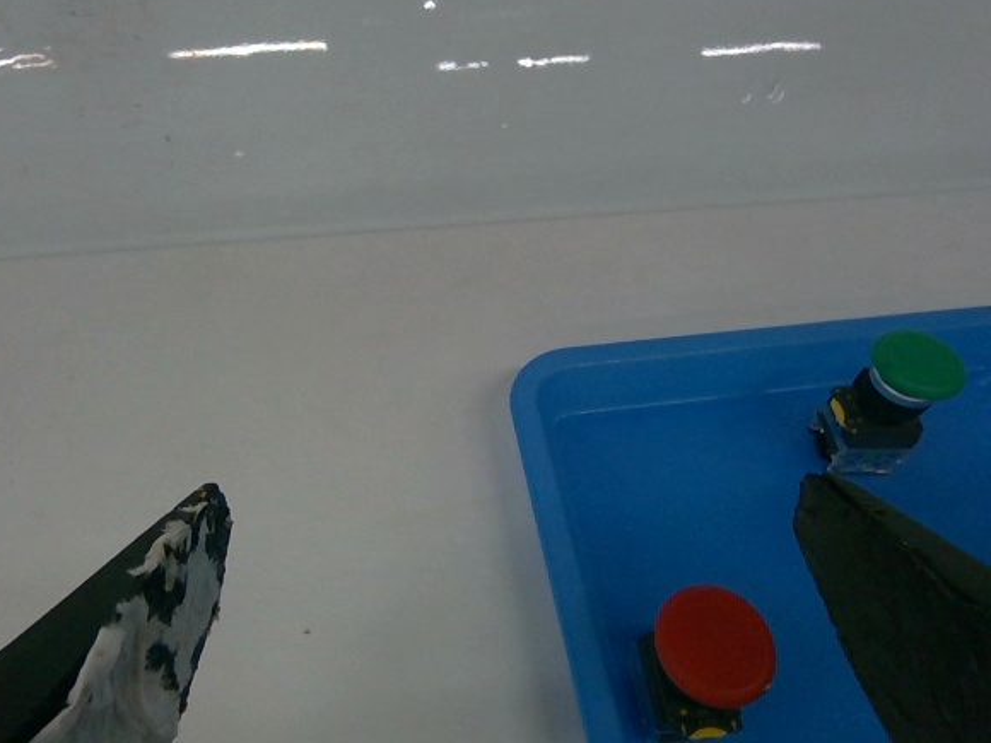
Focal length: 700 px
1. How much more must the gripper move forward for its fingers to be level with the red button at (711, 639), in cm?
roughly 7.2cm
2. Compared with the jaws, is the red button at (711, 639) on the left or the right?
right
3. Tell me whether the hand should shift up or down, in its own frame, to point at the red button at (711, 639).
down
